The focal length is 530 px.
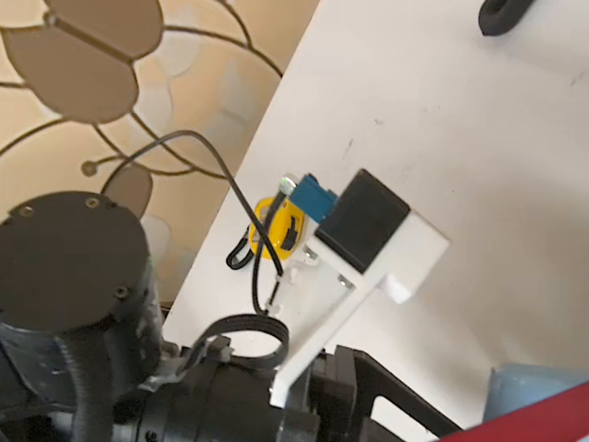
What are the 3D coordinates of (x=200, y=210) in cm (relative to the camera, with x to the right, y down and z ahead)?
(-12.8, -1.1, 71.8)

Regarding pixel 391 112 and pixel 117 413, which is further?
pixel 391 112

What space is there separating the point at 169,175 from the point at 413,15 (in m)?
0.35

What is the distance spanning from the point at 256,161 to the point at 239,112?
14.3 cm

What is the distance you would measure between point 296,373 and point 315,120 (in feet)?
1.09

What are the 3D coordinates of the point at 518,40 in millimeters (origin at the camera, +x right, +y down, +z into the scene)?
(142, -105, 370)

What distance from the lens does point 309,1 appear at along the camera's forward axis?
2.112 ft

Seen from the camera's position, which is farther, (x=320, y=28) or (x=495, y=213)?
(x=320, y=28)

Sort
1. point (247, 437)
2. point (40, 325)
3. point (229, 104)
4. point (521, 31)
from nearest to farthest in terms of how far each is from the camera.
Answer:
point (40, 325)
point (247, 437)
point (521, 31)
point (229, 104)

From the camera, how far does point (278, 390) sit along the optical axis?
214mm

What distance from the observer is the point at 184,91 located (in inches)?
25.31

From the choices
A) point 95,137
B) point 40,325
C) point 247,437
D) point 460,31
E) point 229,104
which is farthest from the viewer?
point 229,104

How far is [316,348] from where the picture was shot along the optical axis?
0.21 metres

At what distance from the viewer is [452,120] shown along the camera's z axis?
390 millimetres

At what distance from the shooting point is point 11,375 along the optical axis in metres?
0.18

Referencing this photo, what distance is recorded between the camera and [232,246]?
0.58 metres

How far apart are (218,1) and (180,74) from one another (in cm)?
8.4

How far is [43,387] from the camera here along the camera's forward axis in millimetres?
183

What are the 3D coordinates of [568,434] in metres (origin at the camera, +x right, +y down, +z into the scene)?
(0.091, 0.067, 0.179)

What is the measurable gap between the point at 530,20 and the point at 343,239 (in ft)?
0.78

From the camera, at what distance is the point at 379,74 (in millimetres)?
463

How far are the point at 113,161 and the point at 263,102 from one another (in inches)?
7.60
